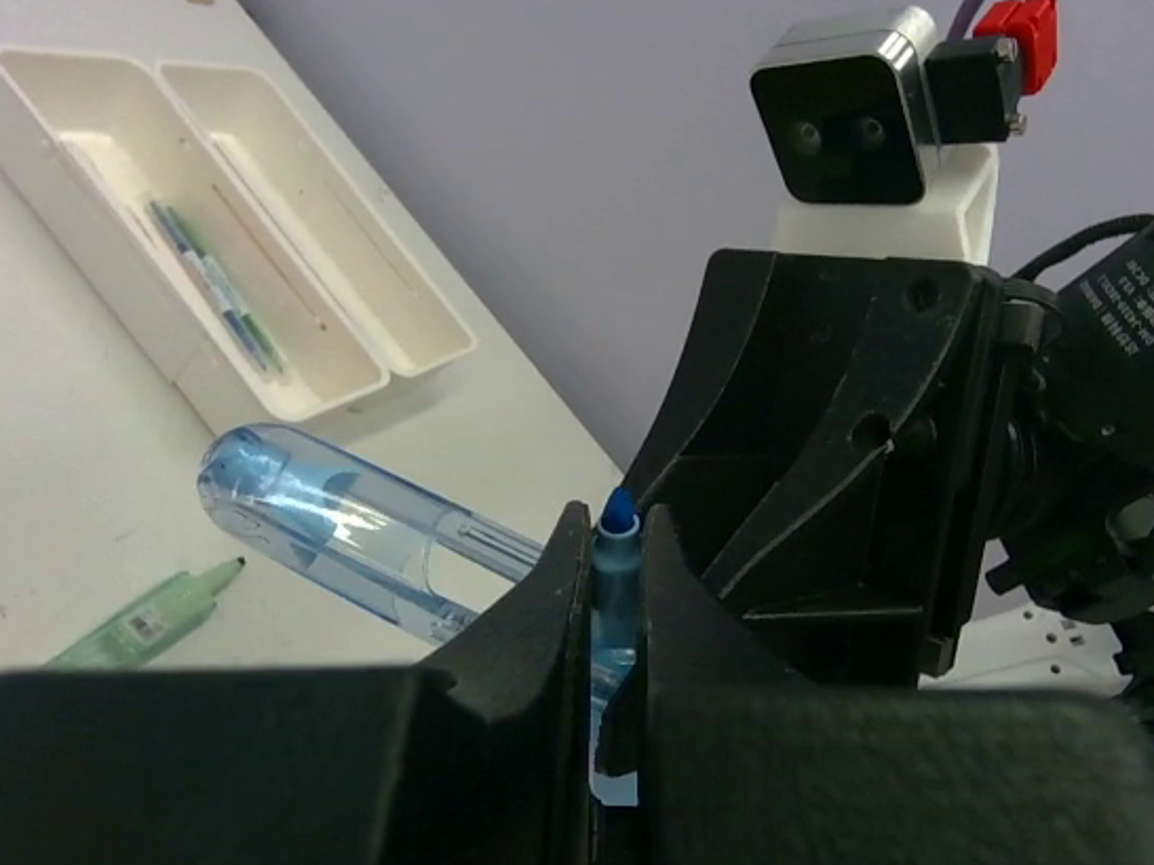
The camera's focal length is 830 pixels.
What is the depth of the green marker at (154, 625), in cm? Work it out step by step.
Real size: about 2.7 cm
Edges: (136, 600), (169, 647)
Size in the image = sqrt((169 - 136)^2 + (647 - 600)^2) = 57 px
Depth = focal length * real size / size in the image = 830 * 2.7 / 57 = 39.3 cm
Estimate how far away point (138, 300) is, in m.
0.468
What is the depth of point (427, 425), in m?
0.620
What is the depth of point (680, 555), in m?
0.117
